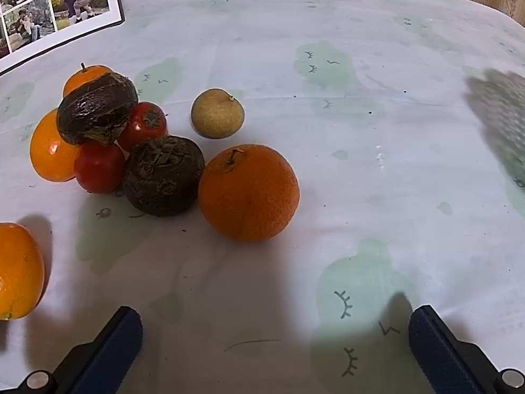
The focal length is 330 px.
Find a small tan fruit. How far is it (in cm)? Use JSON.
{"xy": [215, 113], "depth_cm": 15.8}
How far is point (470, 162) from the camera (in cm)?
16.0
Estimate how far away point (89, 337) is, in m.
0.109
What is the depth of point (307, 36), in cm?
24.9
